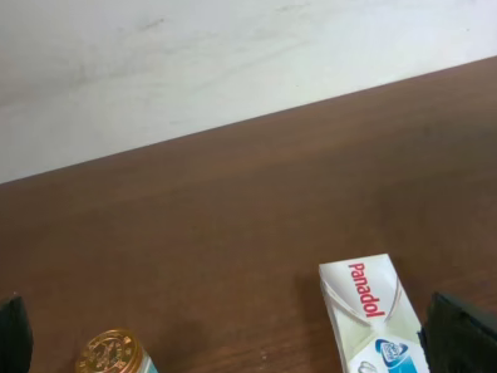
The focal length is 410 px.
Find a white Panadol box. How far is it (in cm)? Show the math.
Pixel: (373, 317)
Edges: (337, 341), (418, 320)
Span in the image = sqrt((418 - 337)**2 + (341 - 320)**2) = 84 px
Actual span ~ 5.0 cm
Depth = focal length * actual span / span in the image = 410 * 5.0 / 84 = 24.4 cm
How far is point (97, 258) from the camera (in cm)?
42.0
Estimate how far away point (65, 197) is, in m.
0.552
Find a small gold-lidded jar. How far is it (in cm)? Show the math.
Pixel: (117, 372)
Edges: (77, 362), (151, 362)
Span in the image = 151 - 77 = 74 px
Actual span ~ 4.4 cm
Depth = focal length * actual span / span in the image = 410 * 4.4 / 74 = 24.4 cm
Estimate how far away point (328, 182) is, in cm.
43.8
